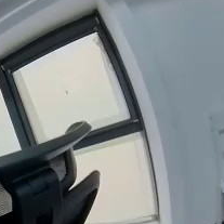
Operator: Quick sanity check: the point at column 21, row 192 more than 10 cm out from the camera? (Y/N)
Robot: Y
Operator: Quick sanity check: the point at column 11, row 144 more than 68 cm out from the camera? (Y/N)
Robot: Y
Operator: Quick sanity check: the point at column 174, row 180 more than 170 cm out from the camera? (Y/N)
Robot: N
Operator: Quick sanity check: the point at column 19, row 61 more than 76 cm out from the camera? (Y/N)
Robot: Y
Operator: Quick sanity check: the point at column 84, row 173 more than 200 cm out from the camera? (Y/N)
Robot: N
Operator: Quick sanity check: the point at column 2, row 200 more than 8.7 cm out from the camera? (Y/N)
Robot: Y
